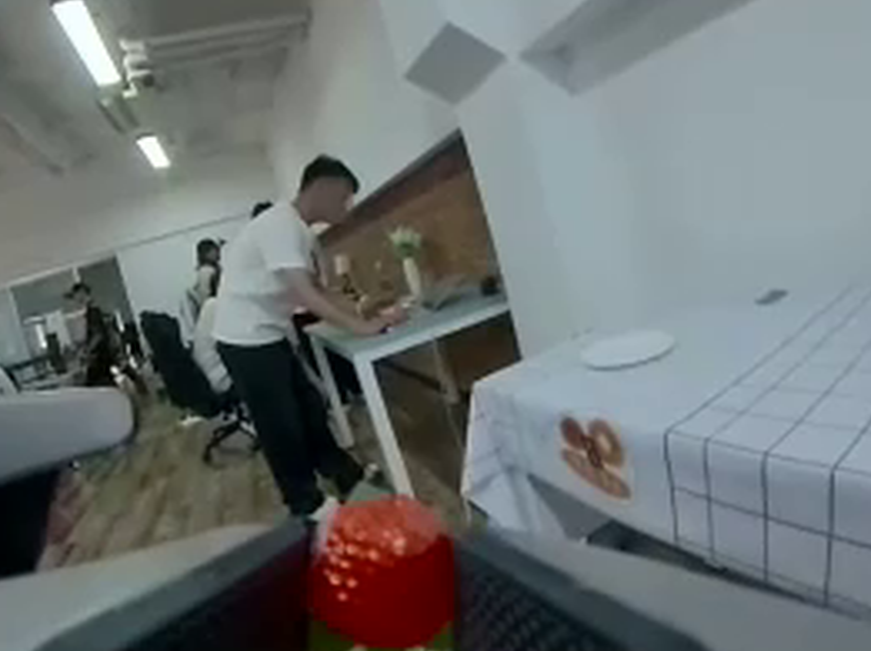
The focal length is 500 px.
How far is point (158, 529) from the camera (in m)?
2.331
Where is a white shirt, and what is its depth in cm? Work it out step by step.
Position in the image: (271, 248)
Edges: (259, 342), (273, 209)
Span in the image = sqrt((273 - 259)^2 + (342 - 209)^2) = 134 px
Actual span: about 52.2 cm
Depth = focal length * actual span / span in the image = 500 * 52.2 / 134 = 194.8 cm
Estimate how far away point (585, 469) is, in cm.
63.6
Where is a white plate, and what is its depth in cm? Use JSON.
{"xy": [629, 348], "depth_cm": 79.4}
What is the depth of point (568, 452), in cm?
66.1
